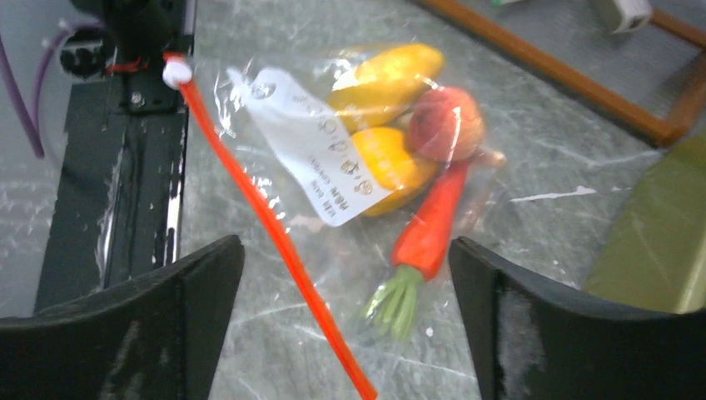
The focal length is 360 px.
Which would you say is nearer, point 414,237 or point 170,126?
point 414,237

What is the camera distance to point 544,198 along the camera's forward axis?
37.8 centimetres

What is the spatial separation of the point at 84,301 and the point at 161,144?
1.112ft

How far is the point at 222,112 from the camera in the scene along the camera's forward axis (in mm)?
399

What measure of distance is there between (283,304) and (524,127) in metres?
0.324

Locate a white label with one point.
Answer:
(316,154)

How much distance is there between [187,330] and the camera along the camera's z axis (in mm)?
102

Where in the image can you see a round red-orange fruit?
[445,125]

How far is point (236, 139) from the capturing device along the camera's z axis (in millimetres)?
387

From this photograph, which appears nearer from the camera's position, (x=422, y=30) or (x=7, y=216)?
(x=7, y=216)

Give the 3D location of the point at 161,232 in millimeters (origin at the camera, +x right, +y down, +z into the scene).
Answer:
(-190, 32, 343)

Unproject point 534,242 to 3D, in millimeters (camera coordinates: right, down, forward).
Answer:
(175, 44, 360)

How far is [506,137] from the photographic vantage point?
0.405 m

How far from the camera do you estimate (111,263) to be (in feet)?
1.075

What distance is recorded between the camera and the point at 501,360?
0.096 m

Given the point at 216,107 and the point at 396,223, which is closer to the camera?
the point at 396,223

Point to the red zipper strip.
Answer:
(275, 225)

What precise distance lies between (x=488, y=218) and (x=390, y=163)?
13.3cm

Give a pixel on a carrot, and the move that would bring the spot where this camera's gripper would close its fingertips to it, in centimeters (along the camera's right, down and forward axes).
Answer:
(429, 225), offset (6.5, 0.4, 15.8)

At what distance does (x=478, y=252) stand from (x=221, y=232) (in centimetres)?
28.7

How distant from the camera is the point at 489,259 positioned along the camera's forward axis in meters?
0.110
